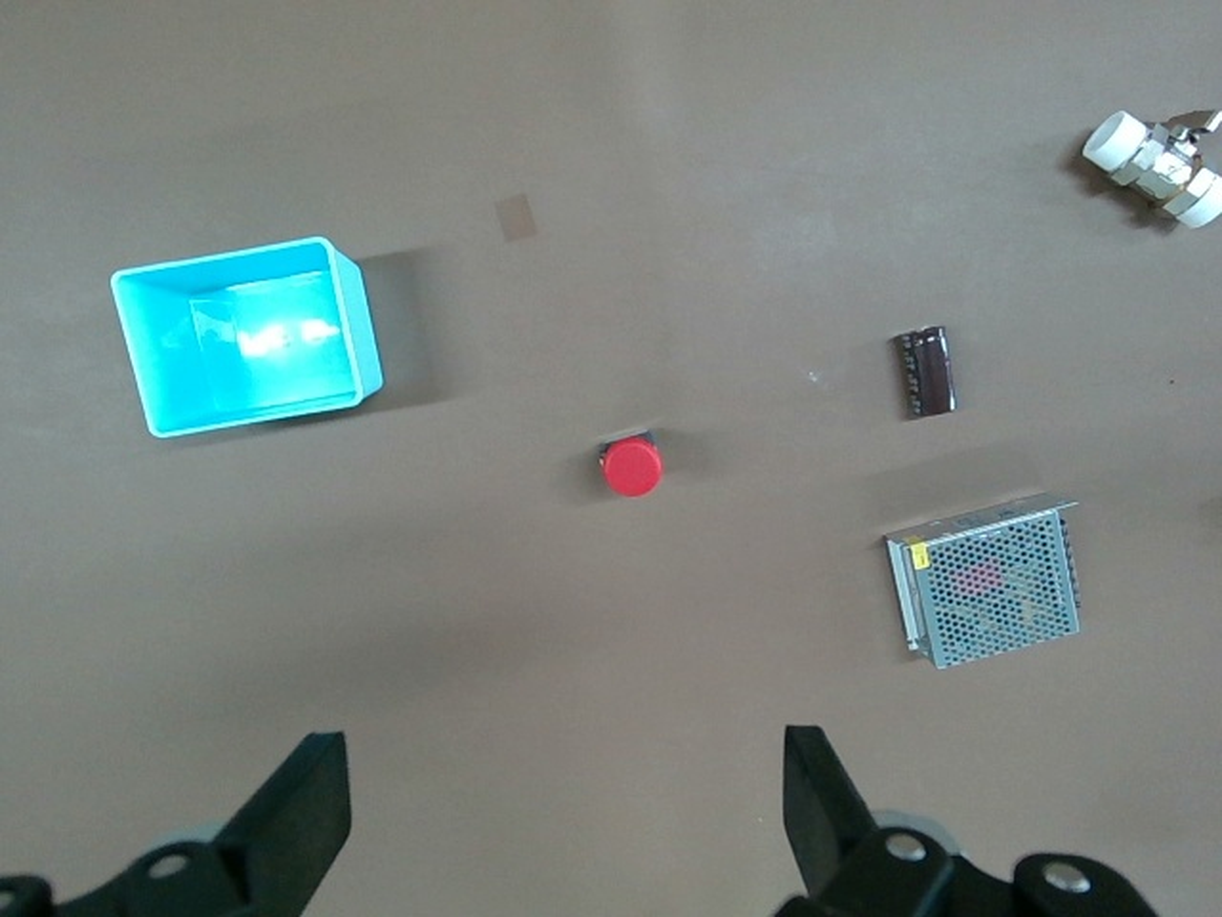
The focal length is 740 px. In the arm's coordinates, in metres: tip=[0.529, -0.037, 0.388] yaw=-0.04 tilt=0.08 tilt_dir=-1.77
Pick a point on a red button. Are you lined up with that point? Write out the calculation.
Red button: at (631, 459)
Where the gripper would land: (607, 480)
Offset right in the image ≈ 0.015 m
Offset up in the image ≈ 0.014 m
Image right, in the arm's axes = (cos(yaw), sin(yaw)) = (cos(-0.04), sin(-0.04)) = (0.999, -0.040)
Image up, in the arm's axes = (-sin(yaw), cos(yaw)) = (0.040, 0.999)
Move = offset right * image right + offset up * image up = 0.015 * (0.999, -0.040) + 0.014 * (0.040, 0.999) = (0.016, 0.013) m
Goal = tip + move = (0.529, -0.037) + (0.016, 0.013) = (0.545, -0.024) m
Distance to move = sqrt(0.016^2 + 0.013^2) = 0.021 m
Lined up (within 0.02 m)? 0.021 >= 0.02, so no
